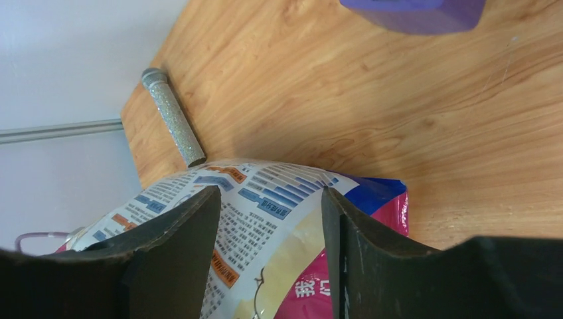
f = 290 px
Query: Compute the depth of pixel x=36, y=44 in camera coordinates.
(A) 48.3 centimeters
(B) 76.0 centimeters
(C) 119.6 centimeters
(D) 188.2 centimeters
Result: A
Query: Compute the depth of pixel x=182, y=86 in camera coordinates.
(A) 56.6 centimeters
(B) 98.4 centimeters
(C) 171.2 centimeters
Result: A
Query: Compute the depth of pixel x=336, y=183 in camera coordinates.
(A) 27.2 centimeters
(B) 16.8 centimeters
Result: A
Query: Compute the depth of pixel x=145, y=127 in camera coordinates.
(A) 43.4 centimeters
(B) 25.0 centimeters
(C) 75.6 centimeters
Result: C
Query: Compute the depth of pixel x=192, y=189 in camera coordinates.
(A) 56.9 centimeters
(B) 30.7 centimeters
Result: B
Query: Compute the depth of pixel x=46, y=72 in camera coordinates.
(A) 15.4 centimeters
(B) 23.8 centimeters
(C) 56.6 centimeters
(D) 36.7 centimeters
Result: C
